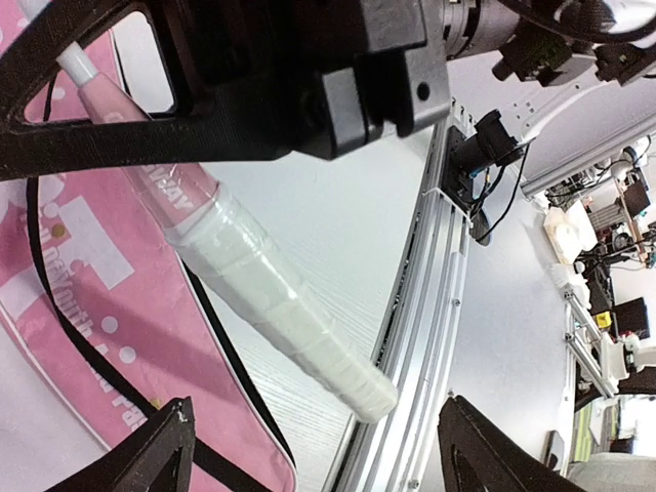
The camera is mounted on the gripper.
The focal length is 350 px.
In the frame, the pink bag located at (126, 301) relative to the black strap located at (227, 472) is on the left.
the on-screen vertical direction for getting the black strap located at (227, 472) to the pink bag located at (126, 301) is up
